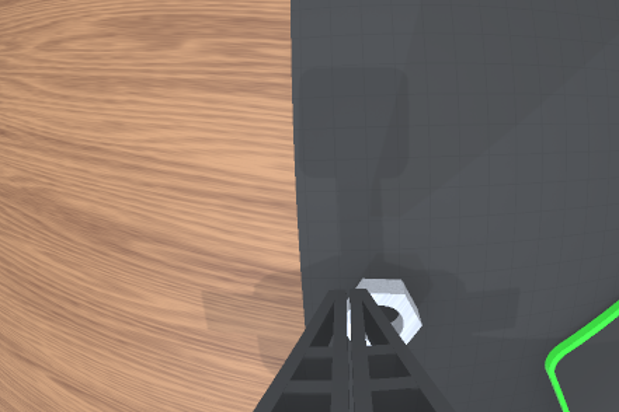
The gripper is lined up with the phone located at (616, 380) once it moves 13.5 cm to the right and 7.0 cm down.
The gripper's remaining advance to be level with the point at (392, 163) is 3.5 cm.
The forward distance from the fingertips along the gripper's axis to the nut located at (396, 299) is 1.5 cm.
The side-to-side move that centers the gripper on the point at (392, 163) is 1.6 cm to the right.
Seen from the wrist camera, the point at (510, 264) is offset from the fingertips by 6.4 cm to the right.
